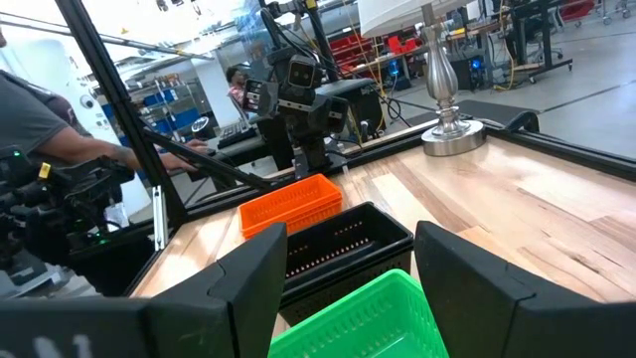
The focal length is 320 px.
Need depth of pixel 218,25 from the camera.
Answer: Approximately 12.7 ft.
Judging by depth only, is pixel 260,139 nearer to the viewer than pixel 166,61?
Answer: Yes.
Which has the larger distance to the camera, pixel 390,240 or pixel 465,28?
Answer: Pixel 465,28.
Camera-to-pixel 64,73 range?
Answer: Approximately 8.6 ft.
Measure how far pixel 572,70 and pixel 64,73 are from each other.
Answer: Approximately 14.5 ft.
